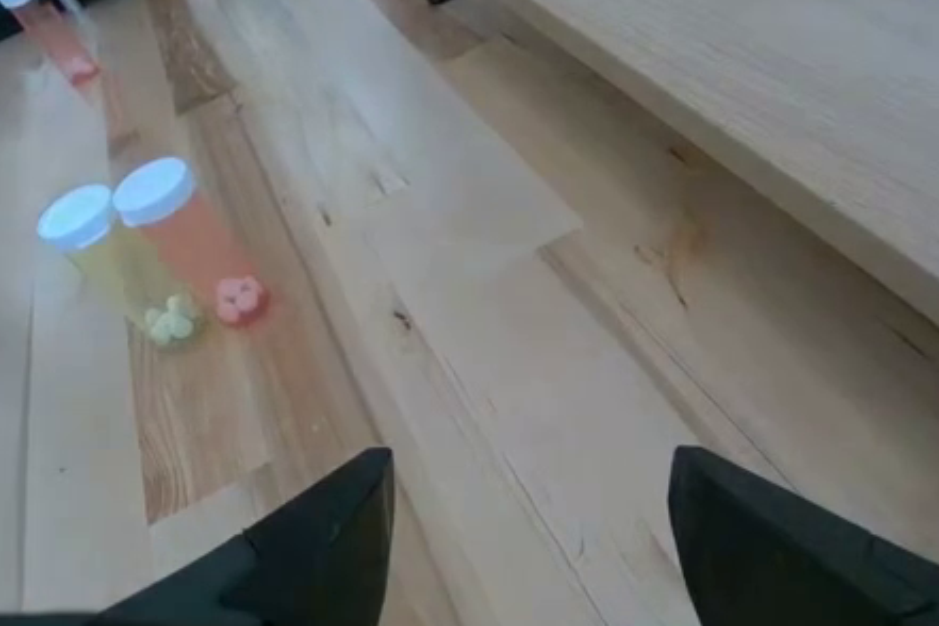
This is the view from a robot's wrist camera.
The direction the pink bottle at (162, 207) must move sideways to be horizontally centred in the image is right.
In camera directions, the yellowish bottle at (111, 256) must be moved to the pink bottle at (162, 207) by 2.5 centimeters right, 1.3 centimeters up and 1.6 centimeters back.
